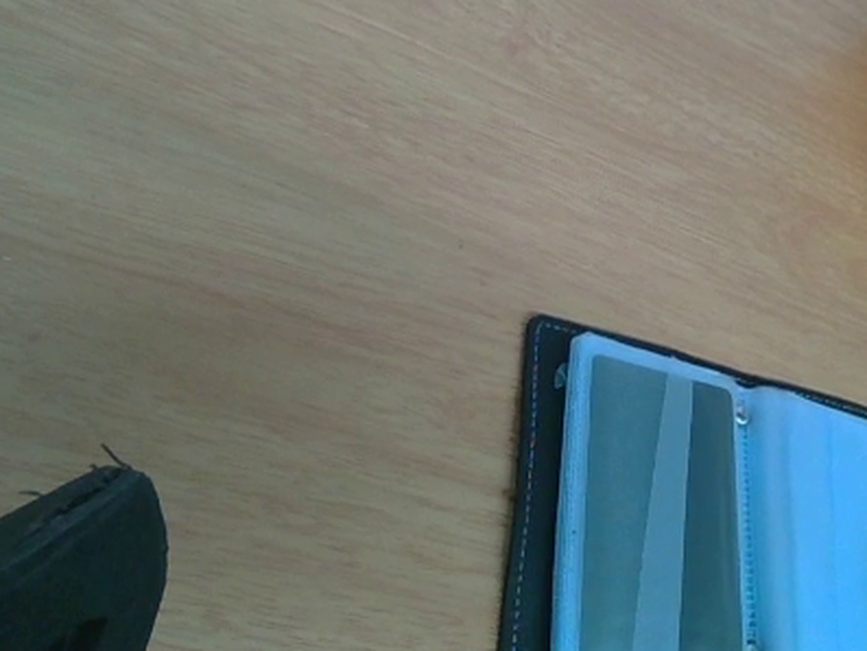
Q: Report the horizontal and vertical correction that brings the gripper in line with the card holder near x=717, y=558.
A: 0.045 metres to the right / 0.126 metres down
Q: Estimate the distance from the camera to the card holder near x=717, y=558.
A: 0.249 metres
